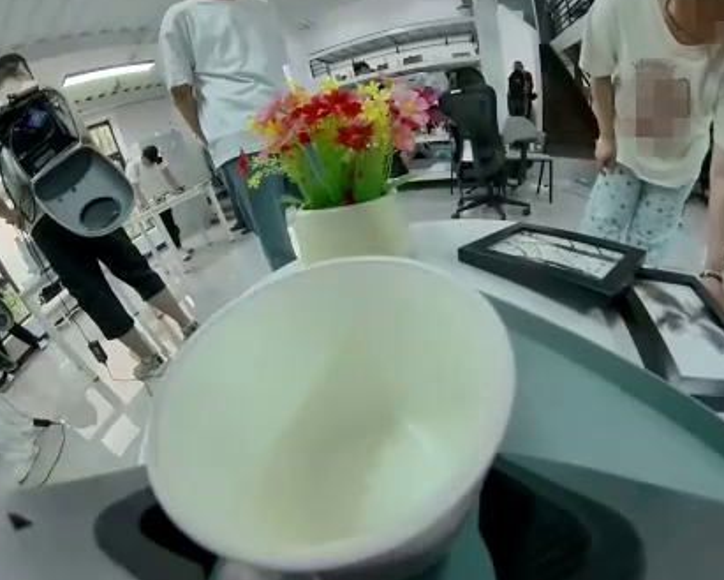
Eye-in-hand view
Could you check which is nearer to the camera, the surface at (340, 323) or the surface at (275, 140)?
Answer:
surface at (340, 323)
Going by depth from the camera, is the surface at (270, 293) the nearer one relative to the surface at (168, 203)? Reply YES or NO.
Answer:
YES
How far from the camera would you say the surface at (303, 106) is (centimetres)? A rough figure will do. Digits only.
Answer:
19
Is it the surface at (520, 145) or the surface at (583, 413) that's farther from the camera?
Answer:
surface at (520, 145)
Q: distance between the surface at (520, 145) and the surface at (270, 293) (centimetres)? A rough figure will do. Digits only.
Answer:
239
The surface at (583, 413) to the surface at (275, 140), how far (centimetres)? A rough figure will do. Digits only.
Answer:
28
